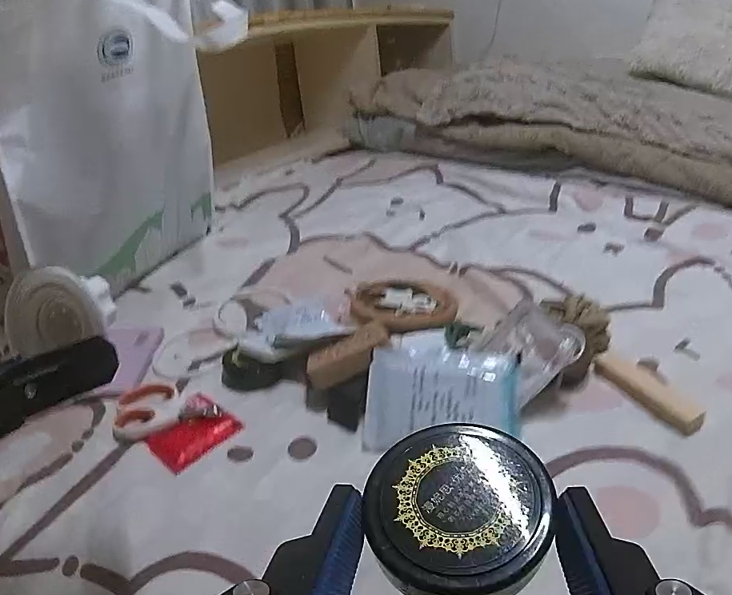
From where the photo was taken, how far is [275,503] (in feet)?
0.877

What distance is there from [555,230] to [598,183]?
0.224 m

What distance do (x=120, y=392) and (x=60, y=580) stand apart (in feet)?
0.568

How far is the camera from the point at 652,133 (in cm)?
65.8

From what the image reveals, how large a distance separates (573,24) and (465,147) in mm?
545

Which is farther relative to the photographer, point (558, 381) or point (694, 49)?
point (694, 49)

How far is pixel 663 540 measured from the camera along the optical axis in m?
0.190

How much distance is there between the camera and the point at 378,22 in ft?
3.213

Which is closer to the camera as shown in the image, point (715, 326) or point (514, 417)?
point (514, 417)

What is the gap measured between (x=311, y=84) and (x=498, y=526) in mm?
1194

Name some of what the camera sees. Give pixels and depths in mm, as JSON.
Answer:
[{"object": "black tin", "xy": [458, 519], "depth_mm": 101}]

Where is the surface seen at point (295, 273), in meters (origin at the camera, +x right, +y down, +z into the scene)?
(-0.075, -0.026, 0.522)

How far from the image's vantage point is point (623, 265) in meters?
0.462

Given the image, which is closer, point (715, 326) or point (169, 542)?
point (169, 542)

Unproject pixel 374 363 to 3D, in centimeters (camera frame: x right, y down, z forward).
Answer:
(0.6, 4.3, 31.9)

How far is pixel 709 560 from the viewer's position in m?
0.169

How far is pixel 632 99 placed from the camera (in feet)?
2.279

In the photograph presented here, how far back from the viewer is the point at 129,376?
38.7 cm
